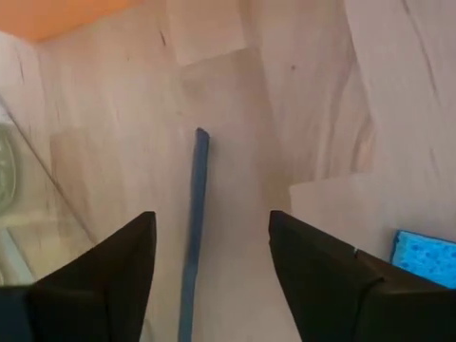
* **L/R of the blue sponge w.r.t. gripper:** right
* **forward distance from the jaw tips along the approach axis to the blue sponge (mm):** 14
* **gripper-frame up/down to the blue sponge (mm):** down: 25
